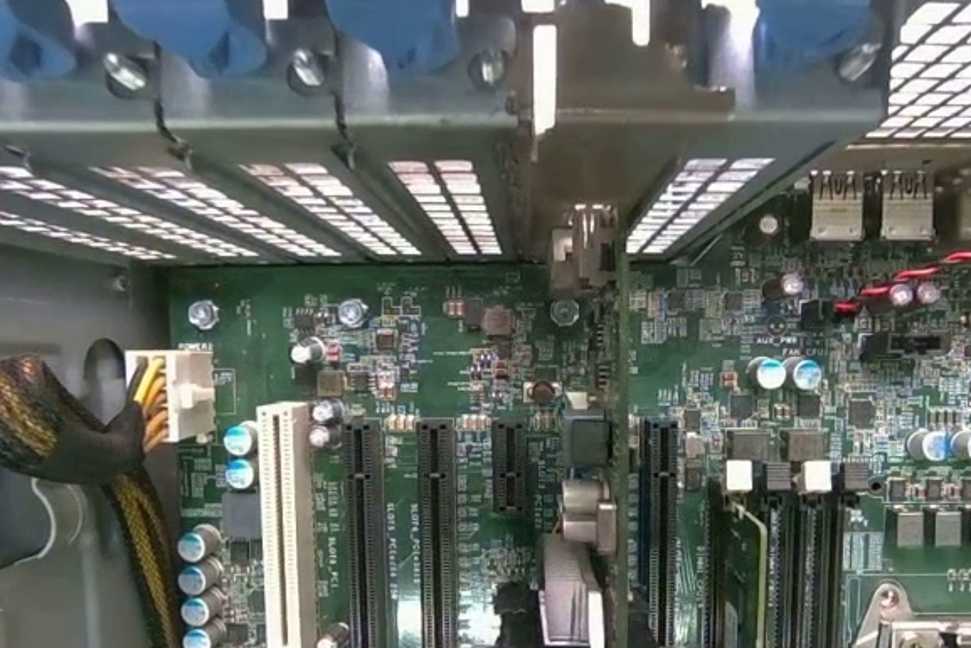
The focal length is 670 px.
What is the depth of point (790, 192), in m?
0.167
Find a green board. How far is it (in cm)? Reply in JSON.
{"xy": [423, 350], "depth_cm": 18.4}
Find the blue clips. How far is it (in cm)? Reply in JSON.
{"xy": [406, 22], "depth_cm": 6.4}
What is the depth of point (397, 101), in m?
0.074
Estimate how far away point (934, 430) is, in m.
0.185
